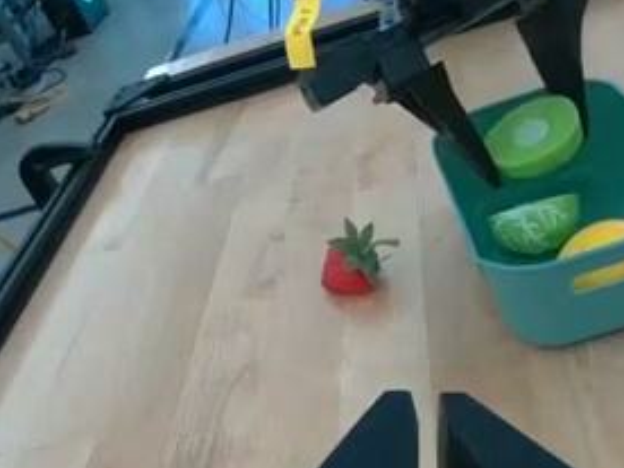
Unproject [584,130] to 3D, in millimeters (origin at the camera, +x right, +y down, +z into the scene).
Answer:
(138, -52, 368)

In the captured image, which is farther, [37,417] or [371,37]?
[37,417]

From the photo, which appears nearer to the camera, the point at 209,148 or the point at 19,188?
the point at 209,148

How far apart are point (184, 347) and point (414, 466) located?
1.221 feet

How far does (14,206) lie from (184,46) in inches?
50.77

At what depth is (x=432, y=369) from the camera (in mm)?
350

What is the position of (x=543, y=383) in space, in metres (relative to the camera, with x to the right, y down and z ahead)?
(0.104, 0.067, 0.317)

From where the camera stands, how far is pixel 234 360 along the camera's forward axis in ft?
1.350

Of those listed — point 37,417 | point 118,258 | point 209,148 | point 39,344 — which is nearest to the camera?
point 37,417

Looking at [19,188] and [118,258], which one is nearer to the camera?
[118,258]

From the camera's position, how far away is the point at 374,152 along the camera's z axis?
550 millimetres

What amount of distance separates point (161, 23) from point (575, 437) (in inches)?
171.11

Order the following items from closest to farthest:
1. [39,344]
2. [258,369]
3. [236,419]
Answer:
1. [236,419]
2. [258,369]
3. [39,344]

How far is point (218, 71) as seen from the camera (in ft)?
2.556

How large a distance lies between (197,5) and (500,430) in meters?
4.497

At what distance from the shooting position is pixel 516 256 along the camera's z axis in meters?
0.371

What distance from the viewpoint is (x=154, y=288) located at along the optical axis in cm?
50.8

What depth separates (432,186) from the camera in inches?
19.05

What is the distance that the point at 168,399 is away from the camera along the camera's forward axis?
1.327 ft

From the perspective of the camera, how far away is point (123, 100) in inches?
30.97

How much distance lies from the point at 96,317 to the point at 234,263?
10.1 centimetres

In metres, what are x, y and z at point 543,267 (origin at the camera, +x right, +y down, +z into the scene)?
(0.095, 0.014, 0.295)

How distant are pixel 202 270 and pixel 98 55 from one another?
13.347ft
